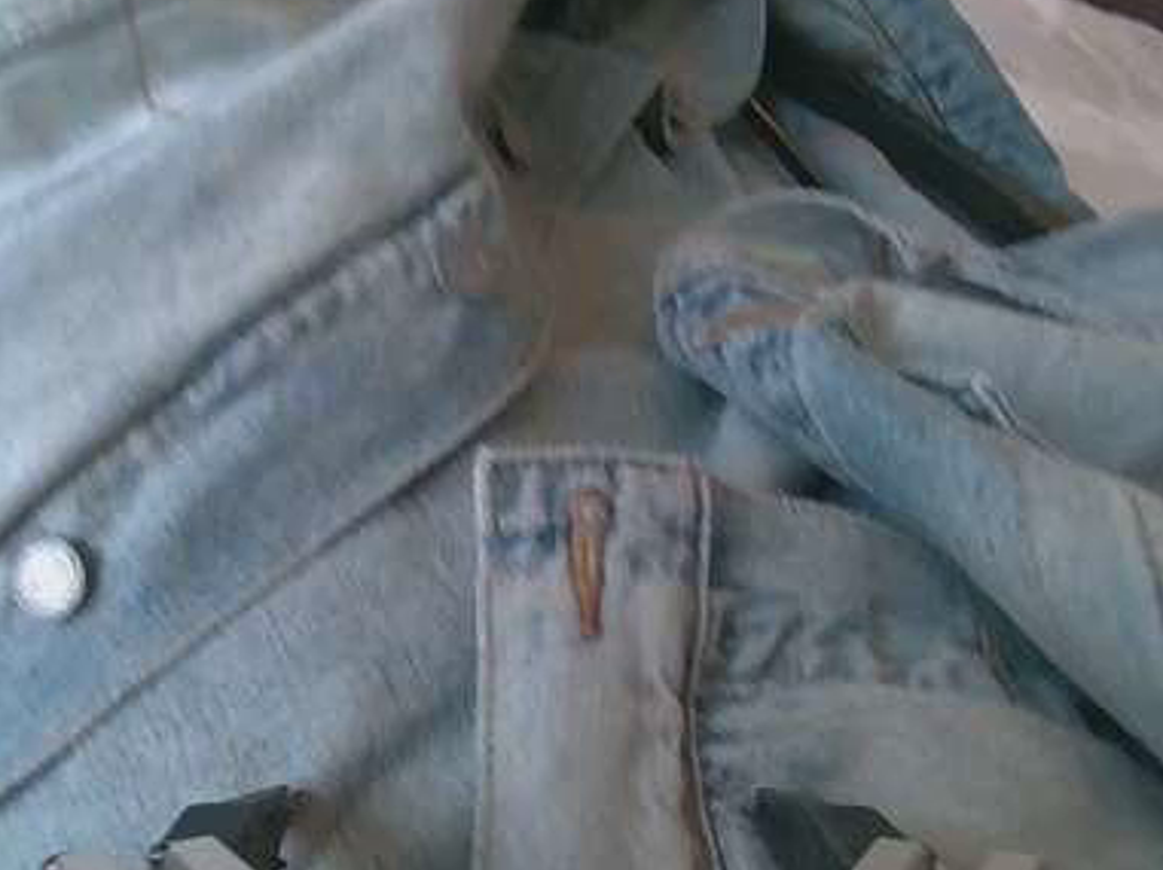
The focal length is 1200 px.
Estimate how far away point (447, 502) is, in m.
0.26
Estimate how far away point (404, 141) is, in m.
0.24
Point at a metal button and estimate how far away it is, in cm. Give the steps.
Location: (53, 575)
Opposite edges: (40, 618), (66, 539)
Size in pixels = sqrt((66 - 40)**2 + (618 - 539)**2) = 83 px
True size ~ 1.6 cm
Depth = focal length * true size / size in pixels = 1200 * 1.6 / 83 = 23.1 cm
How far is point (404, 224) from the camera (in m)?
0.23
